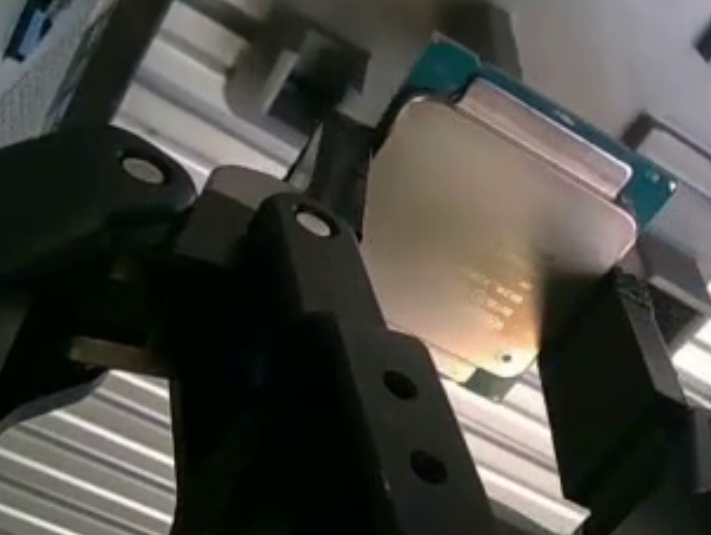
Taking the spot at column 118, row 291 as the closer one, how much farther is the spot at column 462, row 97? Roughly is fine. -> 0.03 metres
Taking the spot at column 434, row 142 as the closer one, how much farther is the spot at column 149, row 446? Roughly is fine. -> 0.35 metres
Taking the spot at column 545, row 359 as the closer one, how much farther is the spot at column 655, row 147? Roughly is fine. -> 0.21 metres
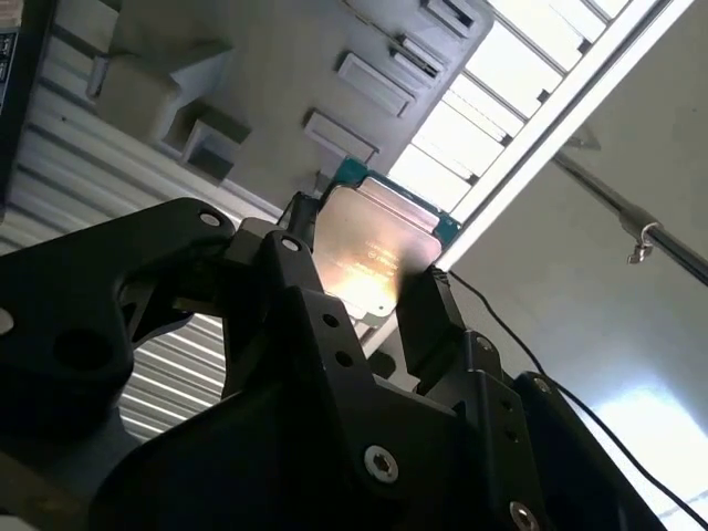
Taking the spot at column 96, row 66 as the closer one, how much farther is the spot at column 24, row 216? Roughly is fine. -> 0.10 metres
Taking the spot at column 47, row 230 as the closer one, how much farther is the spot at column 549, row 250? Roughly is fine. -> 0.94 metres
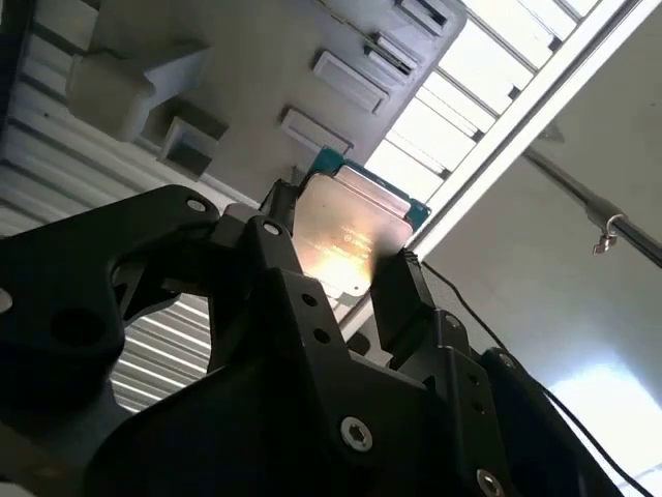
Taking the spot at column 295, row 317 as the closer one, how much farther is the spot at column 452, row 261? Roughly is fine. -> 1.30 metres
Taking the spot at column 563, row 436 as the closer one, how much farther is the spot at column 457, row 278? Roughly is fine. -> 1.32 metres
